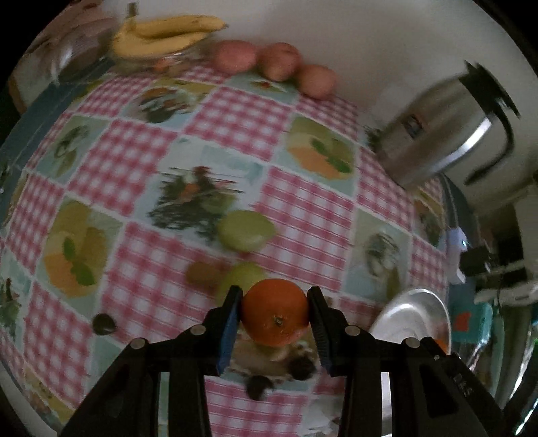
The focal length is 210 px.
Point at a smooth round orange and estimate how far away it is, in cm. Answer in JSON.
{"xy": [275, 305], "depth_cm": 9.6}
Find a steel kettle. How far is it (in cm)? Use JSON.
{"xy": [412, 157], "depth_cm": 25.5}
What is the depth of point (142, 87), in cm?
22.5
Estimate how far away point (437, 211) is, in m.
0.331
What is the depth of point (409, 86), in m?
0.262
